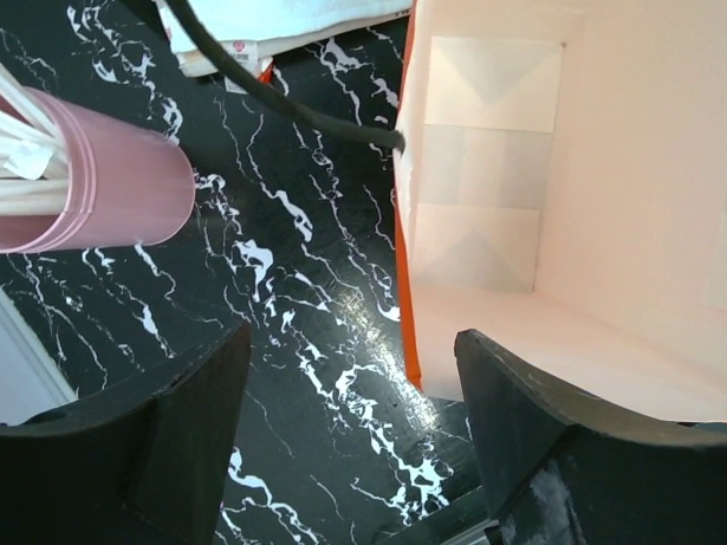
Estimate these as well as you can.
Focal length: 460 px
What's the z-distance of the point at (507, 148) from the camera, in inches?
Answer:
15.3
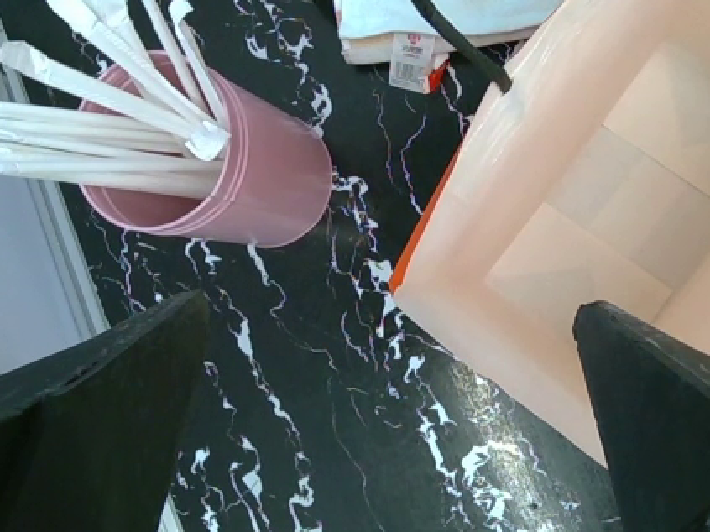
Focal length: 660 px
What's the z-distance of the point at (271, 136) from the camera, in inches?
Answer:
16.0
